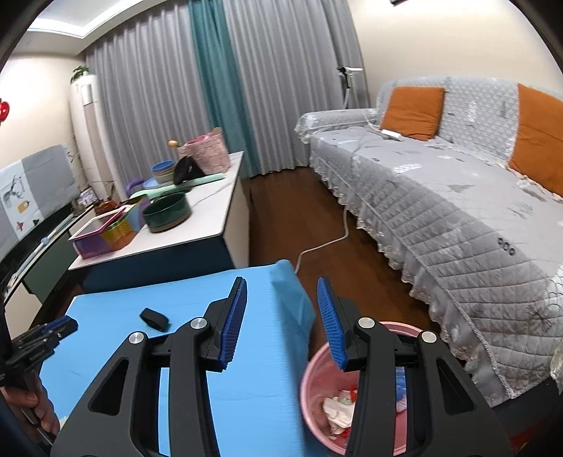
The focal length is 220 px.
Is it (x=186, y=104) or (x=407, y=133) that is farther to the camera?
(x=186, y=104)

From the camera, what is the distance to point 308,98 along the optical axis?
1921 millimetres

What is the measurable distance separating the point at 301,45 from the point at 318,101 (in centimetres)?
67.1

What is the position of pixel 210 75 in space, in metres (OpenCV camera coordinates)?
(-0.694, -1.537, 1.640)

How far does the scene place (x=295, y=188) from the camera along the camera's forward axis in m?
1.798

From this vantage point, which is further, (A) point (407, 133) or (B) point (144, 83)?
(B) point (144, 83)

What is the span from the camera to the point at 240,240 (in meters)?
0.678

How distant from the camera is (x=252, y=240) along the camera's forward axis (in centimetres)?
122.0

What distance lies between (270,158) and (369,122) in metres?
1.084

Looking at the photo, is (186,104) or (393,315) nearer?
(393,315)

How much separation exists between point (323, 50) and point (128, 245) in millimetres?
2426

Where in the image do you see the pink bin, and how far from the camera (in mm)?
(317,397), 310 mm

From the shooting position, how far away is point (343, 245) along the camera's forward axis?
1026 millimetres

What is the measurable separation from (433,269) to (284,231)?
861mm

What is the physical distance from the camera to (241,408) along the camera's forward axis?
0.727 ft

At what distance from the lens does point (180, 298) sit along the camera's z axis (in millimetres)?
434

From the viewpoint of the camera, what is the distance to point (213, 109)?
6.009 feet

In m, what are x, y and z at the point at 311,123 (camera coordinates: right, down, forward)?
(0.237, -0.853, 1.557)
